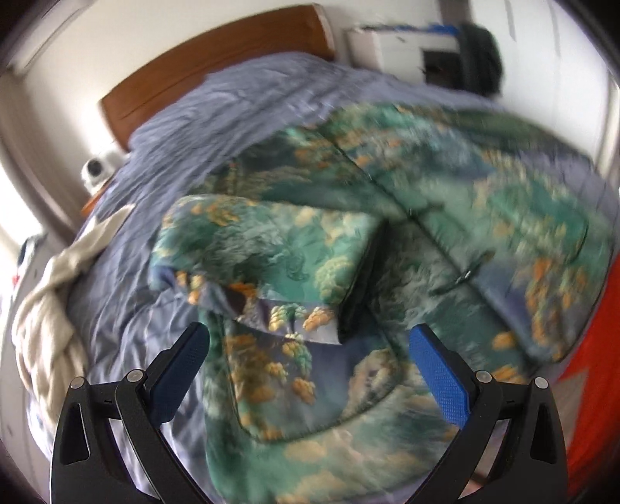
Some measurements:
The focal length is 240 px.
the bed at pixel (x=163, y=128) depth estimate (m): 1.050
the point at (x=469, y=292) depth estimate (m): 0.170
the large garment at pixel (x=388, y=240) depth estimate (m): 0.226
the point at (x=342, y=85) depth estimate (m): 0.762
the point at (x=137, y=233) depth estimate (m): 0.387
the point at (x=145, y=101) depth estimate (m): 1.093
